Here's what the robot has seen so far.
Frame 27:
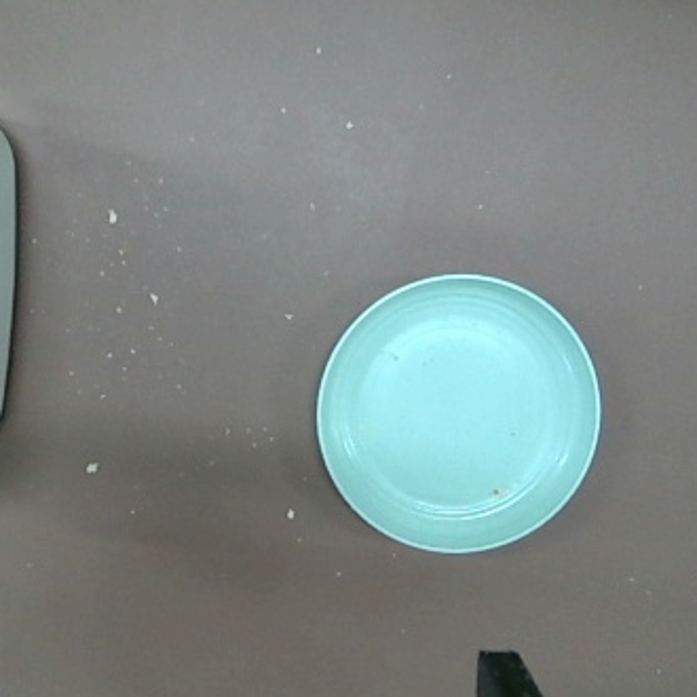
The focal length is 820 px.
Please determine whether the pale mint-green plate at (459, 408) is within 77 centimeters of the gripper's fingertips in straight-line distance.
yes

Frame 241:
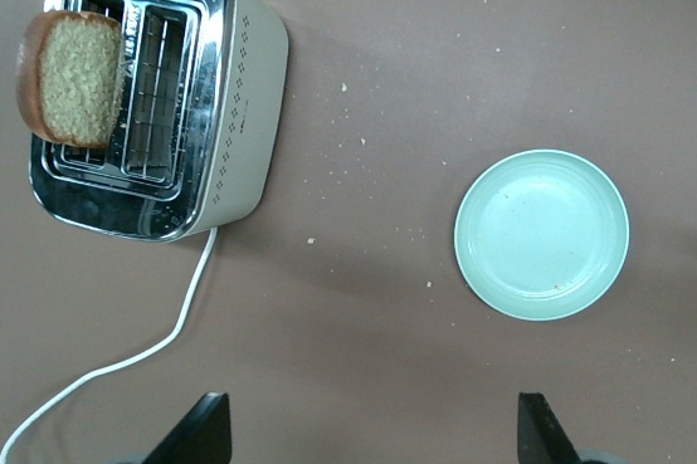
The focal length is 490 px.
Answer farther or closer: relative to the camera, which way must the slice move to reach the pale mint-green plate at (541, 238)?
farther

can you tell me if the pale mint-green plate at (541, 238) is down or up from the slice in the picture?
down

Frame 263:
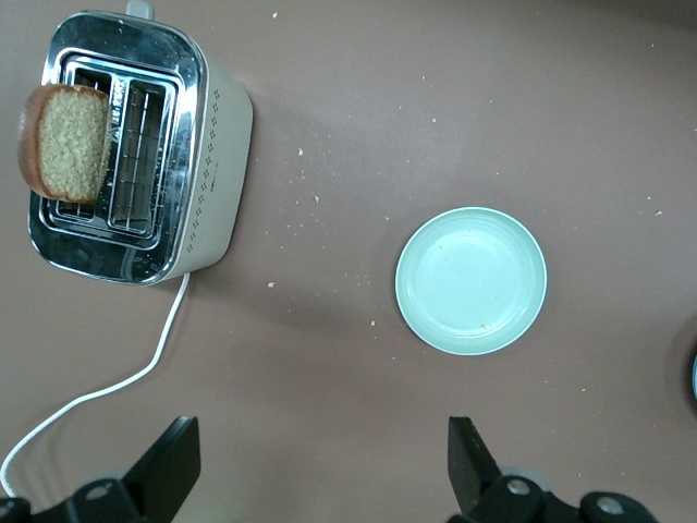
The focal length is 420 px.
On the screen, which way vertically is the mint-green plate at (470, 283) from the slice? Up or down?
down

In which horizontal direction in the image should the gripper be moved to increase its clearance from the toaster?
right

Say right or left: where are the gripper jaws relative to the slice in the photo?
right

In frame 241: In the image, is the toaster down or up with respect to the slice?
down

